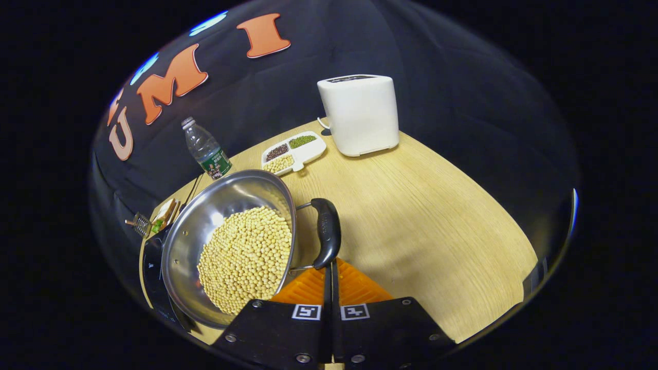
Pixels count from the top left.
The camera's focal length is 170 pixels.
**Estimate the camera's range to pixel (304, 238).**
approx. 20.3cm

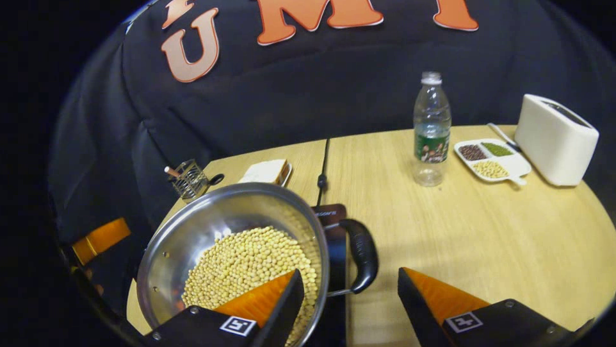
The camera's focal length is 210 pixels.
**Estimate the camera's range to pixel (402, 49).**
approx. 43.2cm

